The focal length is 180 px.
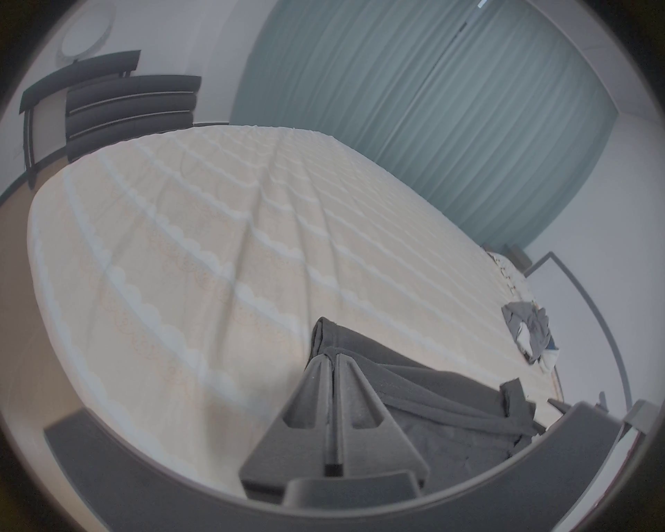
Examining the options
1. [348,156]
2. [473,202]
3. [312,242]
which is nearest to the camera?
[312,242]

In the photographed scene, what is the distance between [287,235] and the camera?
9.27 inches

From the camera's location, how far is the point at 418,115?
102.8 cm

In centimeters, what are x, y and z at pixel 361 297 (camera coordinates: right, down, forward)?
(3.9, 4.0, 23.0)

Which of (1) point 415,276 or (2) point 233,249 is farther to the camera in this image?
(1) point 415,276

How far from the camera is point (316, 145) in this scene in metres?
0.667

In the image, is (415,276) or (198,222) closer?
(198,222)

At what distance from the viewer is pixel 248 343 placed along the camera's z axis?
13.6cm

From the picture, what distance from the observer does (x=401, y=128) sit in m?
1.133

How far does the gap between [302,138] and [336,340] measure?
2.650ft

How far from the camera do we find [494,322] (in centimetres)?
40.6

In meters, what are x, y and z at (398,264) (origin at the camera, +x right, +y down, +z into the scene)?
(0.127, -0.004, 0.330)

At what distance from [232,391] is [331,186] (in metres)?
0.444

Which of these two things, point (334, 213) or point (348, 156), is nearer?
point (334, 213)

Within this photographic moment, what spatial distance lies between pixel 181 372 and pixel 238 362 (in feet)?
0.147

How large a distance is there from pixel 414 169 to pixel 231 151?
4.676ft

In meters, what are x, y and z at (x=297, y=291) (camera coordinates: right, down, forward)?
(-0.037, 0.027, 0.190)

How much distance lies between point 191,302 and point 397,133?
5.324ft

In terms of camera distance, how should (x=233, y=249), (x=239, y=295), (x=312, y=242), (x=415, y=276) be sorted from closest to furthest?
(x=239, y=295) < (x=233, y=249) < (x=312, y=242) < (x=415, y=276)

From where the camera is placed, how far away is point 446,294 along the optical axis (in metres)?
0.352

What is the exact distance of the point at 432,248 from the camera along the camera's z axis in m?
0.487

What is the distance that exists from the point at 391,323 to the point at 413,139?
1520 millimetres

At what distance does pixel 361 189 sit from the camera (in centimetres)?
52.3
